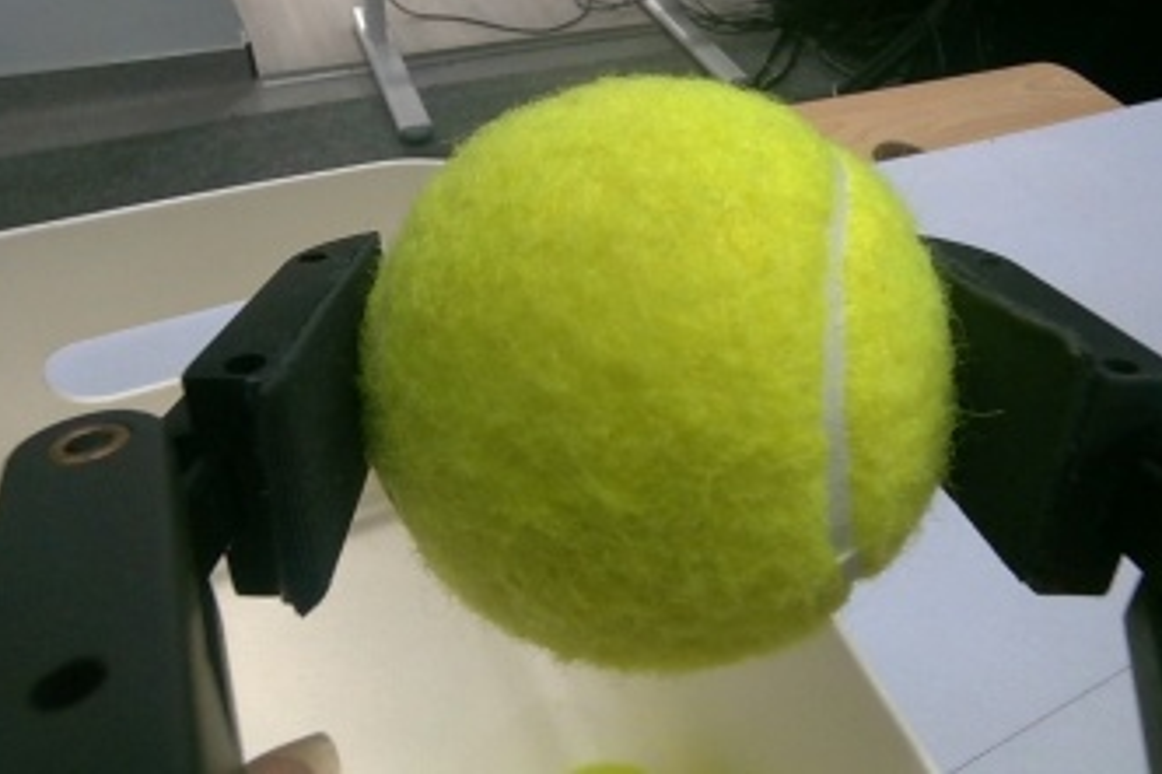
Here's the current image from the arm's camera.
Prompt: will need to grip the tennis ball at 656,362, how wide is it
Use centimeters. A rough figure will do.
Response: Best guess: 7 cm.

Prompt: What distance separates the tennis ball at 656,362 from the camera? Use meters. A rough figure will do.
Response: The tennis ball at 656,362 sits about 0.07 m away.

